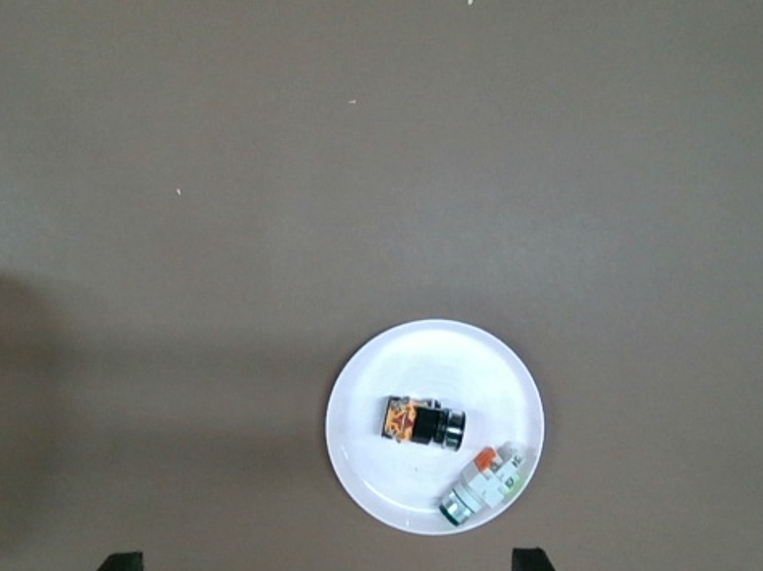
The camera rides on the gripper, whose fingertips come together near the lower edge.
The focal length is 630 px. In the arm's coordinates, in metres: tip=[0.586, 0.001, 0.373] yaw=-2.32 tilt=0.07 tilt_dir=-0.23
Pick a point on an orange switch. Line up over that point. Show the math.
Orange switch: at (422, 423)
Spot straight below the gripper: (368, 381)
Error right in the picture ≈ 0.044 m
Error up in the picture ≈ -0.031 m
Picture right, in the arm's axes = (cos(yaw), sin(yaw)) = (cos(-2.32), sin(-2.32)) = (-0.681, -0.732)
Picture up, in the arm's axes = (-sin(yaw), cos(yaw)) = (0.732, -0.681)
Move = error right × picture right + error up × picture up = 0.044 × (-0.681, -0.732) + (-0.031) × (0.732, -0.681) = (-0.053, -0.011) m
Target = tip + move = (0.586, 0.001) + (-0.053, -0.011) = (0.533, -0.010) m
Distance to move = √((-0.053)² + (-0.011)²) = 0.054 m
Already lined up (within 0.02 m)? 0.054 ≥ 0.02, so no
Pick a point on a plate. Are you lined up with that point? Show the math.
Plate: at (414, 362)
Spot straight below the gripper: (368, 381)
Error right in the picture ≈ 0.040 m
Error up in the picture ≈ 0.016 m
Picture right, in the arm's axes = (cos(yaw), sin(yaw)) = (cos(-2.32), sin(-2.32)) = (-0.681, -0.732)
Picture up, in the arm's axes = (-sin(yaw), cos(yaw)) = (0.732, -0.681)
Move = error right × picture right + error up × picture up = 0.040 × (-0.681, -0.732) + 0.016 × (0.732, -0.681) = (-0.016, -0.040) m
Target = tip + move = (0.586, 0.001) + (-0.016, -0.040) = (0.570, -0.039) m
Distance to move = √((-0.016)² + (-0.040)²) = 0.043 m
Lined up (within 0.02 m)? 0.043 ≥ 0.02, so no
